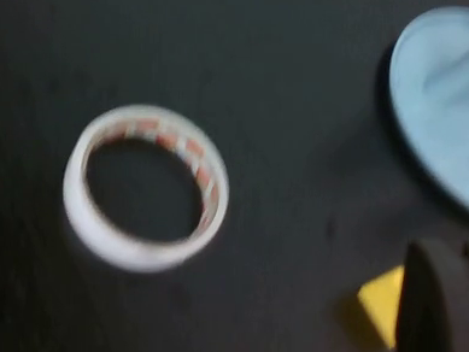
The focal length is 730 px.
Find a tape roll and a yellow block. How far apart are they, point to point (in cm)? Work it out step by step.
Tape roll: at (156, 124), depth ≈ 40.8 cm
Yellow block: at (380, 293), depth ≈ 40.2 cm
Difference in the image plane ≈ 15.3 cm
Depth difference = 40.8 - 40.2 = 0.6 cm
Distance = √(difference in the image plane² + depth difference²) = √(15.3² + 0.6²) = 15.3 cm
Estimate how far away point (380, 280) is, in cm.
40.1
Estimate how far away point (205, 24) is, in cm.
47.3
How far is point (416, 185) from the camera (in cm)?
47.0
